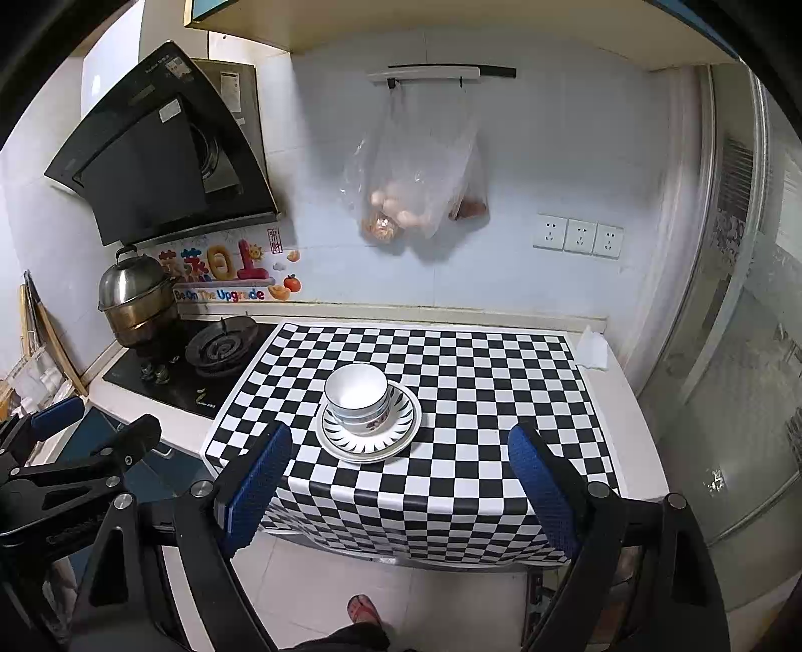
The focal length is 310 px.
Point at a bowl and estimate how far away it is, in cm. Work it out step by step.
Location: (357, 390)
Endpoints: (324, 391), (388, 391)
Span in pixels = 388 - 324 = 64 px
Physical span ≈ 10.9 cm
Depth = focal length · physical span / span in pixels = 310 · 10.9 / 64 = 52.8 cm
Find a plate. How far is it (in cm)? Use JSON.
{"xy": [357, 449], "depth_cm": 52.3}
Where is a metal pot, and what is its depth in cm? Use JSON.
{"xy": [138, 302], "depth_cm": 68.5}
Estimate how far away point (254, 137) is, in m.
0.60
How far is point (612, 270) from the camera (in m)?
0.69
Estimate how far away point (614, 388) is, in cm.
61.6
